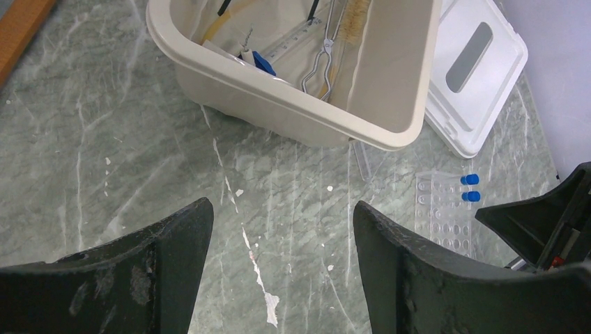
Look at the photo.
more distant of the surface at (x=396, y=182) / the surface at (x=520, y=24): The surface at (x=520, y=24)
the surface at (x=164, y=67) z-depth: 31 centimetres
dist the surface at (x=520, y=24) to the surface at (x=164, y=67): 68 centimetres
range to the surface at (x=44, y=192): 26 centimetres
